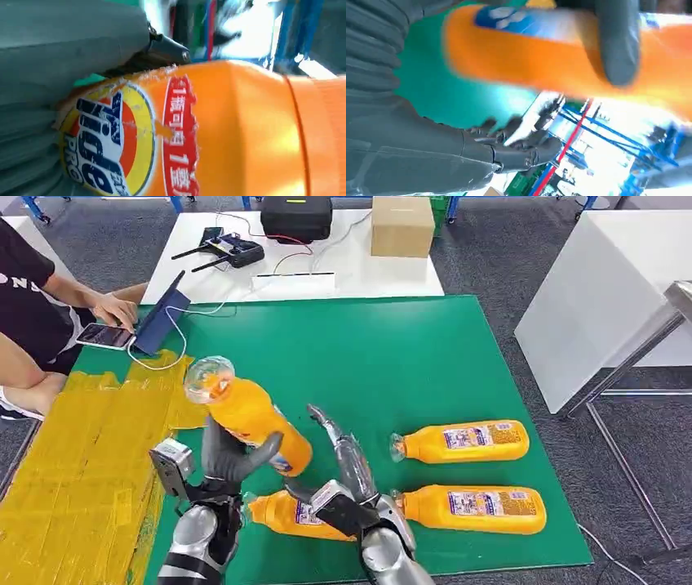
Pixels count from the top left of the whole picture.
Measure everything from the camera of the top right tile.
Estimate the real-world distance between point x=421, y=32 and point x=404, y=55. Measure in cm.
about 4 centimetres
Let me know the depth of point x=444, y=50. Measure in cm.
about 31 centimetres
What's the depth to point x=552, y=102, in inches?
about 42 inches
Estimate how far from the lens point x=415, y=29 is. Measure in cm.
about 25 centimetres
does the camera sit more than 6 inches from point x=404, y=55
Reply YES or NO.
YES
